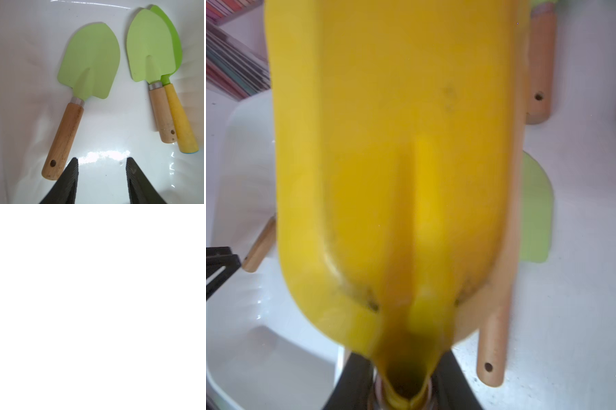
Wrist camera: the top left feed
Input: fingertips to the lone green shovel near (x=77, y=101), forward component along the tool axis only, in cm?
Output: Still 6.6 centimetres.
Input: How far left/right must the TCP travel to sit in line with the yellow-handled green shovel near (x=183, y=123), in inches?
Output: My estimate is 4.8 inches right.
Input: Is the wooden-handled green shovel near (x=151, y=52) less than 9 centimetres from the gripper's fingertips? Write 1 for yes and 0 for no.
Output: 0
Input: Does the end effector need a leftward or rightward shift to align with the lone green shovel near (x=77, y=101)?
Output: I'd say left.
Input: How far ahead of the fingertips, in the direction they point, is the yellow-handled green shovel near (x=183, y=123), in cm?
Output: Roughly 7.3 centimetres.
